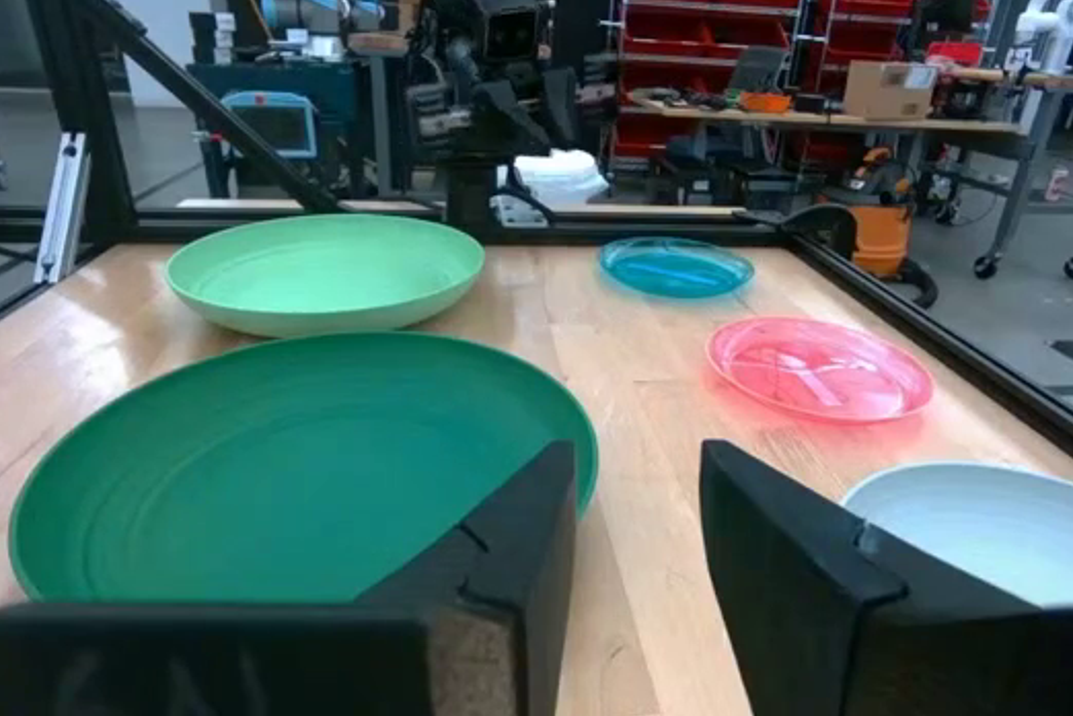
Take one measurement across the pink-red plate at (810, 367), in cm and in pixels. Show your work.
Actual size: about 15.8 cm
Edges: (711, 340), (930, 400)
Size in the image = sqrt((930 - 711)^2 + (400 - 340)^2) = 227 px
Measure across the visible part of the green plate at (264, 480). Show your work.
Actual size: about 24.4 cm
Edges: (38, 468), (595, 468)
Size in the image = 595 - 38 = 557 px
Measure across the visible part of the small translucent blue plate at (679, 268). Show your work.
Actual size: about 15.1 cm
Edges: (600, 261), (754, 275)
Size in the image = sqrt((754 - 600)^2 + (275 - 261)^2) = 155 px
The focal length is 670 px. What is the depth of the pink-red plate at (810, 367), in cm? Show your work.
Depth = focal length * actual size / size in the image = 670 * 15.8 / 227 = 46.6 cm
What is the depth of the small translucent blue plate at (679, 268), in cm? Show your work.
Depth = focal length * actual size / size in the image = 670 * 15.1 / 155 = 65.3 cm
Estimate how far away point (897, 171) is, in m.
3.191
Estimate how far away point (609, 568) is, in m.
0.307
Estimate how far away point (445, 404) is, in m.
0.408
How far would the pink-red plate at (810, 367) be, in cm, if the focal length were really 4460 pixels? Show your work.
Depth = focal length * actual size / size in the image = 4460 * 15.8 / 227 = 310.4 cm
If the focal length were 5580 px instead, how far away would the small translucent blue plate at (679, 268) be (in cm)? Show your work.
Depth = focal length * actual size / size in the image = 5580 * 15.1 / 155 = 543.6 cm
